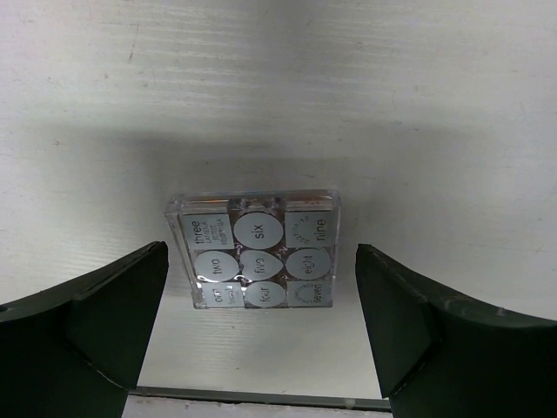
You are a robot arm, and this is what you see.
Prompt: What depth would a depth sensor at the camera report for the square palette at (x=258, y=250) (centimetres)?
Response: 14.2

